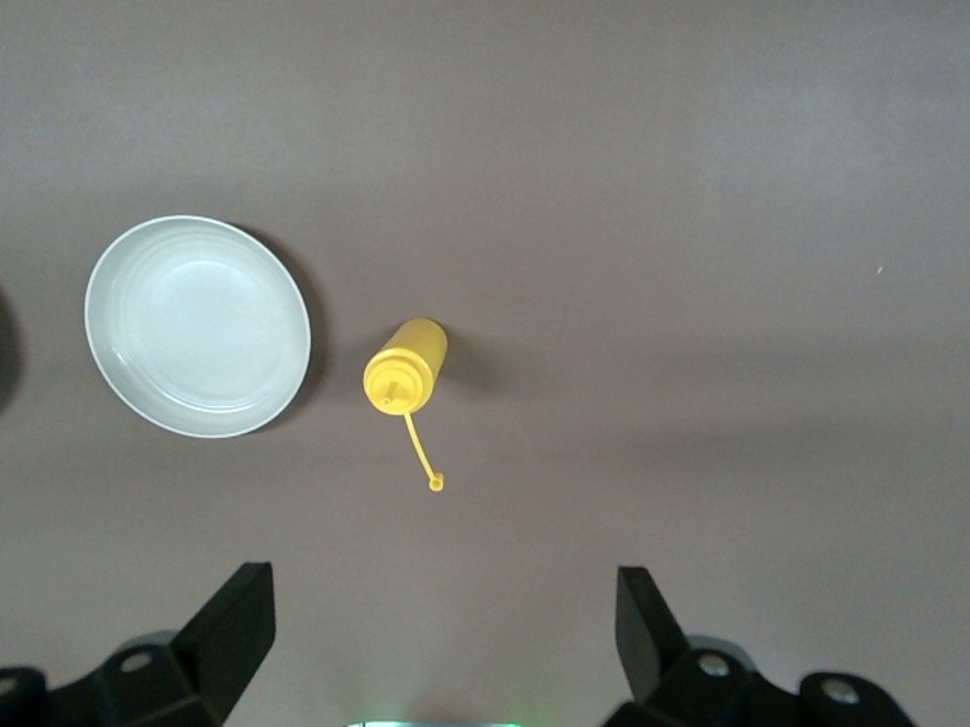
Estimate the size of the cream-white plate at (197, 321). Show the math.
Physical span ≈ 19.7 cm
Opposite edges: (87, 327), (309, 327)
Span in the image = 309 − 87 = 222 px
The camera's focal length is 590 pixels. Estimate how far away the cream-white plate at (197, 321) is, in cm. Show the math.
Depth = focal length × physical span / span in the image = 590 × 19.7 / 222 = 52.4 cm
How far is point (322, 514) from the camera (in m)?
0.583
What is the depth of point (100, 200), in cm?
50.9
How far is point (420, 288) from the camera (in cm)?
52.3
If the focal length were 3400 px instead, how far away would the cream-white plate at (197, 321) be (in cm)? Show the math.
Depth = focal length × physical span / span in the image = 3400 × 19.7 / 222 = 301.7 cm
